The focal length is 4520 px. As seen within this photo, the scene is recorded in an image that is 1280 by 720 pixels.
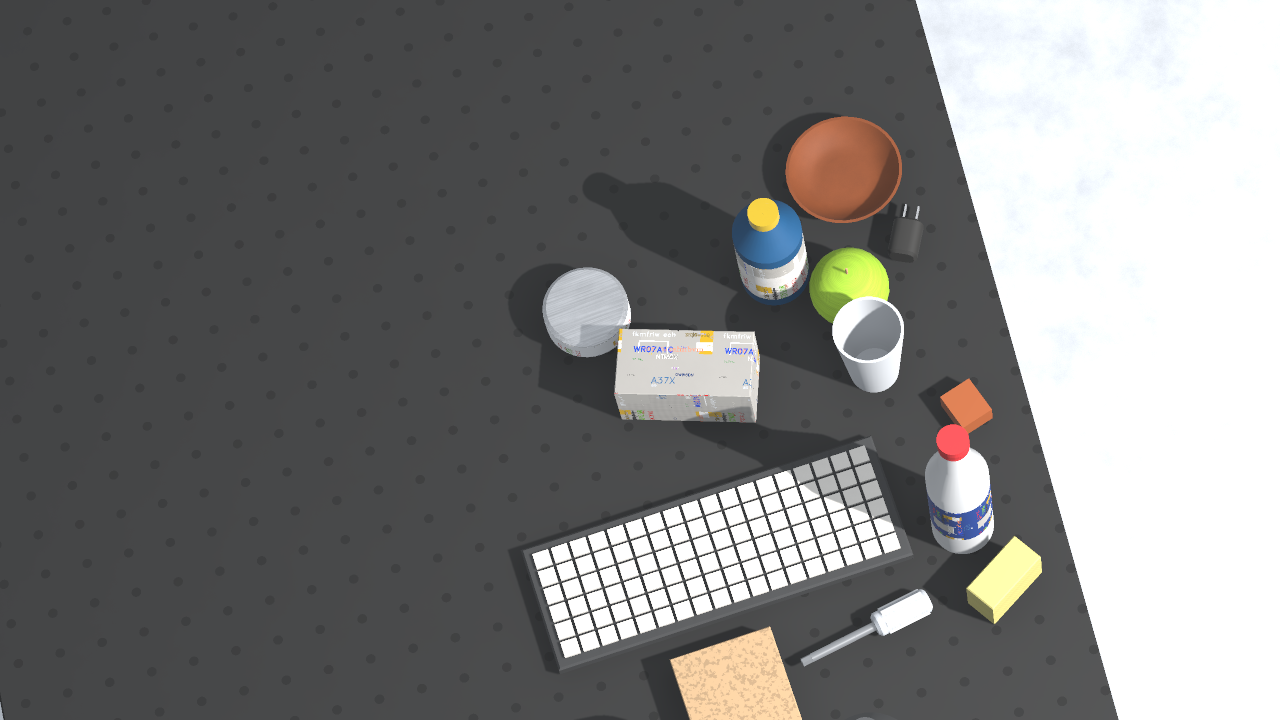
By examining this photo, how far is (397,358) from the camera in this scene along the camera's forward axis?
176.61 inches

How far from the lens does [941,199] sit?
4.487 metres

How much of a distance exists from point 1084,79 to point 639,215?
956 mm

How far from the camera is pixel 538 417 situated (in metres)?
4.446

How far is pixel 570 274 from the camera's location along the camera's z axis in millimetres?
4462

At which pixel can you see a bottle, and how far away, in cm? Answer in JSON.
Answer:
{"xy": [959, 493], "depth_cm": 420.7}

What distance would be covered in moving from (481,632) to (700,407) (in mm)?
304

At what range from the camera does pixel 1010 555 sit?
4292mm

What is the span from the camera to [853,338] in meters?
4.399

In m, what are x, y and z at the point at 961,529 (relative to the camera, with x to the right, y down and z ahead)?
(0.305, 0.161, 4.282)

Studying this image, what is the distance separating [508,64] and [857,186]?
0.385 metres

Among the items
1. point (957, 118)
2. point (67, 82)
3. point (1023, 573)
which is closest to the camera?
point (1023, 573)

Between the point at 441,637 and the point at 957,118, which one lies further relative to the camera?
the point at 957,118

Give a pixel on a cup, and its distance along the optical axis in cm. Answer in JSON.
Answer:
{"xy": [870, 342], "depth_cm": 442.1}

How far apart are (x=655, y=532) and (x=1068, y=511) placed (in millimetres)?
863

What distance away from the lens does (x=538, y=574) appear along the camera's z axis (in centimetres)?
437.0

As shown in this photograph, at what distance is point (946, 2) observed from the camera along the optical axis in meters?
5.351

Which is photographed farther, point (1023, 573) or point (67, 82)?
point (67, 82)

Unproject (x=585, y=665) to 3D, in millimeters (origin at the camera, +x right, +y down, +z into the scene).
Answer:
(-52, 294, 4342)
